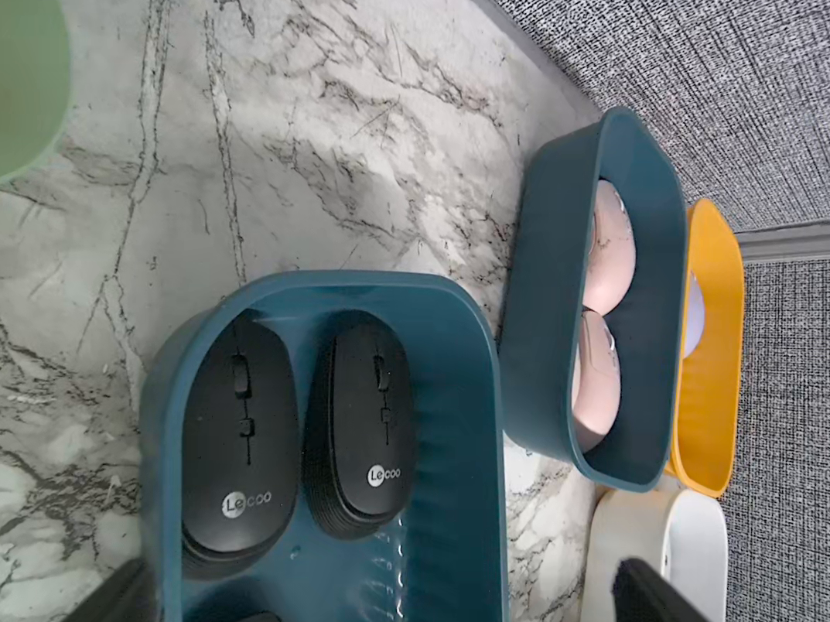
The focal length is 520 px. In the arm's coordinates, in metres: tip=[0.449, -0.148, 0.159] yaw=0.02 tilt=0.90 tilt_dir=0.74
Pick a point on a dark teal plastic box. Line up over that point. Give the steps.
Dark teal plastic box: at (452, 541)
Going straight down, the gripper lands at: (120, 452)
Error right in the image ≈ 0.145 m
Error up in the image ≈ -0.057 m
Image right, in the arm's axes = (cos(yaw), sin(yaw)) = (cos(0.02), sin(0.02)) = (1.000, 0.020)
Image up, in the arm's axes = (-sin(yaw), cos(yaw)) = (-0.020, 1.000)
Move = error right × image right + error up × image up = 0.145 × (1.000, 0.020) + (-0.057) × (-0.020, 1.000) = (0.146, -0.054) m
Goal = tip + move = (0.449, -0.148) + (0.146, -0.054) = (0.595, -0.202) m
Length of the move = √(0.146² + (-0.054)²) = 0.156 m
Lined up already (within 0.02 m)? 0.156 ≥ 0.02, so no
